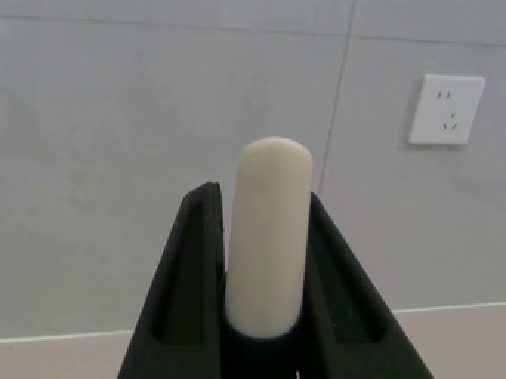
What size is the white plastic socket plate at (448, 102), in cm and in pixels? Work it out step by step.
Physical span ≈ 8.3 cm
Edge pixels: (438, 142), (455, 76)
Apparent span = √((455 - 438)² + (142 - 76)²) = 68 px
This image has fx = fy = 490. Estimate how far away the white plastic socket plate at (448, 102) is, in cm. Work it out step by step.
Distance from the camera = focal length × physical span / apparent span = 490 × 8.3 / 68 = 59.8 cm
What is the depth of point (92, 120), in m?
0.52
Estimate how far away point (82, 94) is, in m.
0.50
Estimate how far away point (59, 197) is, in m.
0.55
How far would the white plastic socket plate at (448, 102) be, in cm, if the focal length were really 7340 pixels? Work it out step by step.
Distance from the camera = focal length × physical span / apparent span = 7340 × 8.3 / 68 = 895.9 cm
